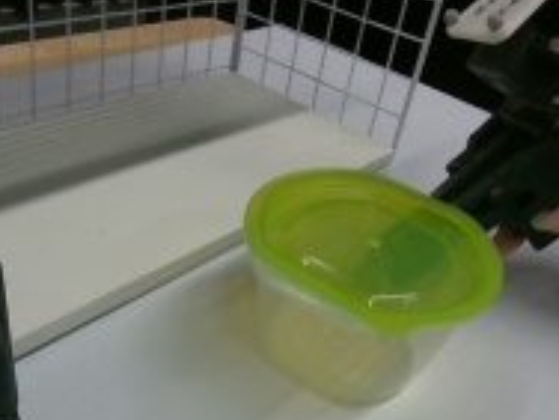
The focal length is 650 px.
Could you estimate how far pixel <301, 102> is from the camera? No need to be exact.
It's roughly 523 mm from the lens.
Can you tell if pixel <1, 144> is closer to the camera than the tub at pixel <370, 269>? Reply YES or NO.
NO.
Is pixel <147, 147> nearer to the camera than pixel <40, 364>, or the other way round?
Pixel <40, 364> sits closer.
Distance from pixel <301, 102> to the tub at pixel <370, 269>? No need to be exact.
Close to 264 mm.
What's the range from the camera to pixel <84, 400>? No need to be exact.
Estimated at 237 mm.
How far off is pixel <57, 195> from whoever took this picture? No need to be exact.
Its depth is about 326 mm.
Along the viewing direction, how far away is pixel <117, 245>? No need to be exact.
302 mm or so.
